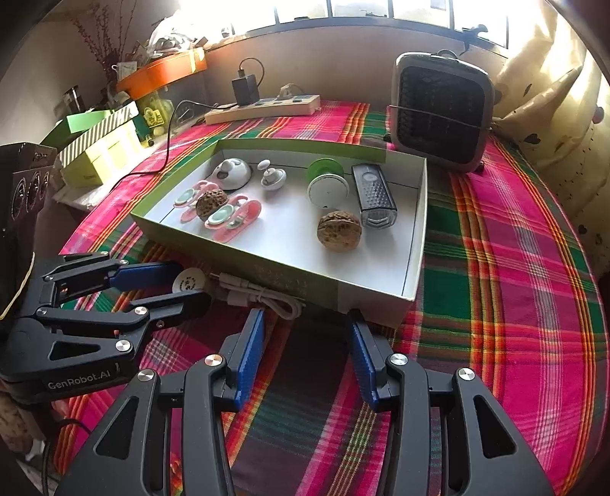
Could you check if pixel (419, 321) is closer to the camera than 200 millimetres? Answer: yes
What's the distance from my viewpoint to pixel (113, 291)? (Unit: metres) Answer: about 0.166 metres
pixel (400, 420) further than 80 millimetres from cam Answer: no
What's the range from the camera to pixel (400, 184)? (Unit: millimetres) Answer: about 203 millimetres
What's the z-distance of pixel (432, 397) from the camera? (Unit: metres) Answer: about 0.062 metres
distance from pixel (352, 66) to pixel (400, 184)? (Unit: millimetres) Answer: about 408 millimetres
